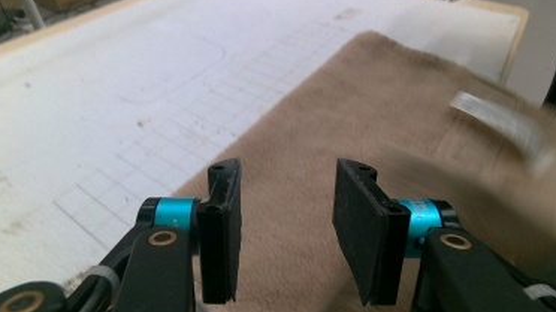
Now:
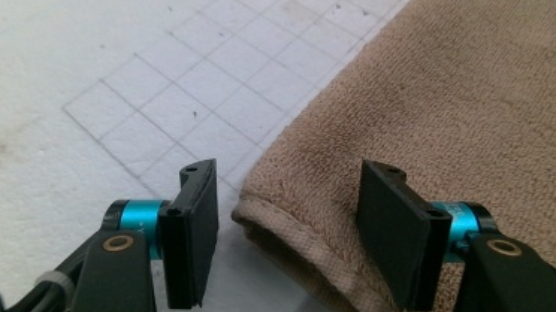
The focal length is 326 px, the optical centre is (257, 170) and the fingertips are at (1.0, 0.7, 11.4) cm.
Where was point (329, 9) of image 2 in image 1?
[212, 135]
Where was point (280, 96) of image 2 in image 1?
[174, 185]
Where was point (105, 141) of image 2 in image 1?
[75, 217]
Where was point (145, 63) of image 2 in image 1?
[102, 173]
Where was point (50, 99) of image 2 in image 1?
[46, 197]
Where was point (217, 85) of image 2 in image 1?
[141, 182]
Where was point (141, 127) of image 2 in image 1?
[96, 208]
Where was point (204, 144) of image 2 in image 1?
[129, 214]
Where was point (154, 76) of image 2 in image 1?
[106, 180]
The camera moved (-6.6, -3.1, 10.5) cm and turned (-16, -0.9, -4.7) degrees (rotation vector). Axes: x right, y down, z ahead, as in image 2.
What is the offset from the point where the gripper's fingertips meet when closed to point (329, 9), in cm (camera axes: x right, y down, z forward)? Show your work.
Match in image 1: (212, 135)
Lens distortion: small
Without the rotation = (212, 135) rotated by (16, 0.9, 4.7) degrees = (221, 34)
Shift in x = 221 - 329 = -108 px
Pixels from centre = 221 - 257 = -36 px
Depth = (focal length * move right - pixels from centre * move ahead) / shift = (326 * (-6.6) - (-36) * 10.5) / (-108) = (-2151.6 - (-378)) / (-108) = -1773.6 / (-108) = 16.4 cm
Right of the camera = (x - centre x) * depth / focal length = (329 - 257) * 16.4 / 326 = 3.6 cm
Down from the camera = (y - centre y) * depth / focal length = (9 - 170) * 16.4 / 326 = -8.1 cm
From the fingertips = (right, down, depth) - fingertips = (3.6, -8.1, 16.4) - (1.0, 0.7, 11.4) = (2.6, -8.8, 5.0) cm
Between the fingers? no
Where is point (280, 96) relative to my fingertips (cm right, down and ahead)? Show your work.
Match in image 1: (174, 185)
Lens distortion: small
Without the rotation = (174, 185) rotated by (16, 0.9, 4.7) degrees = (180, 86)
Shift in x = 180 - 280 = -100 px
Pixels from centre = 180 - 257 = -77 px
Depth = (focal length * move right - pixels from centre * move ahead) / shift = (326 * (-6.6) - (-77) * 10.5) / (-100) = (-2151.6 - (-808.5)) / (-100) = -1343.1 / (-100) = 13.4 cm
Right of the camera = (x - centre x) * depth / focal length = (280 - 257) * 13.4 / 326 = 0.9 cm
Down from the camera = (y - centre y) * depth / focal length = (96 - 170) * 13.4 / 326 = -3.0 cm
From the fingertips = (right, down, depth) - fingertips = (0.9, -3.0, 13.4) - (1.0, 0.7, 11.4) = (-0.1, -3.7, 2.0) cm
Between the fingers? no
